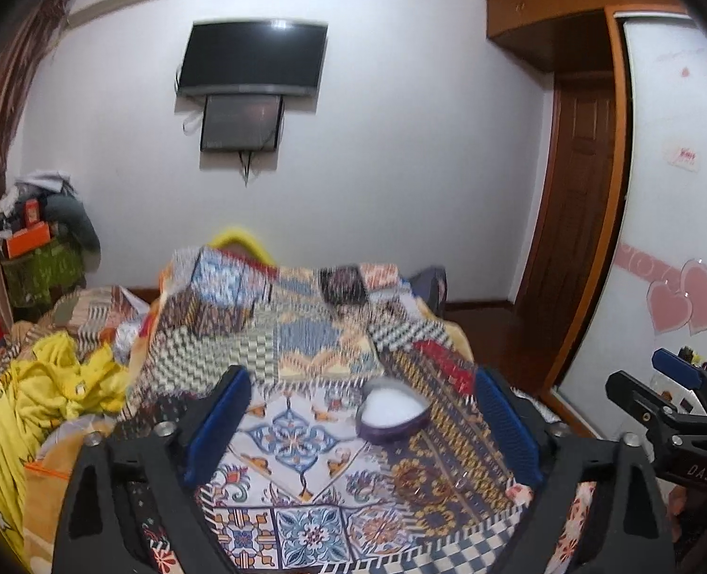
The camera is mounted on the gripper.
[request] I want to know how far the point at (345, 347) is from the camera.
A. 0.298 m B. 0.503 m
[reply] B. 0.503 m
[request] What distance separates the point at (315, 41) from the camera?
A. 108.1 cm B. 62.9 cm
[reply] A. 108.1 cm
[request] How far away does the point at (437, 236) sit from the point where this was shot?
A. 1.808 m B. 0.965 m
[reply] A. 1.808 m
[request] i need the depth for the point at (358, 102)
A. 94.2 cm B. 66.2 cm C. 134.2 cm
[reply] C. 134.2 cm
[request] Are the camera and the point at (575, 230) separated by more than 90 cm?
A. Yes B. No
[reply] A. Yes
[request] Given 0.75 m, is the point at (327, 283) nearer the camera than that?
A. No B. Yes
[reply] A. No
